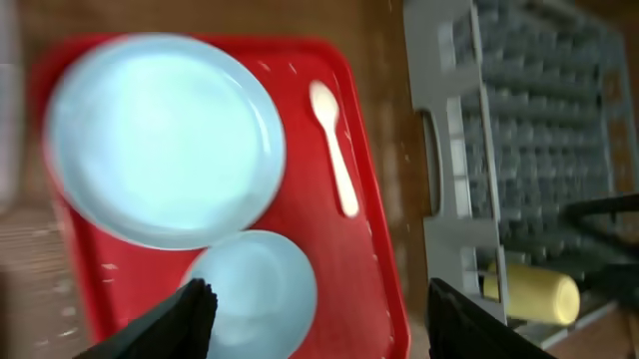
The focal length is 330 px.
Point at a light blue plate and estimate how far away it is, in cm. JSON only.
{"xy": [165, 133], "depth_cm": 28.6}
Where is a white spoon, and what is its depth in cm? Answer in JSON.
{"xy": [322, 99], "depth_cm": 37.0}
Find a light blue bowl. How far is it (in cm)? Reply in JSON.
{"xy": [256, 269], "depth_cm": 31.8}
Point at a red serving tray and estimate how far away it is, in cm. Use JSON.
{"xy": [130, 274], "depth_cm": 26.8}
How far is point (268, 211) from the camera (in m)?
0.332
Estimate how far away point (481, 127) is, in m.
0.379
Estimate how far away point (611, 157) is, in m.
0.653
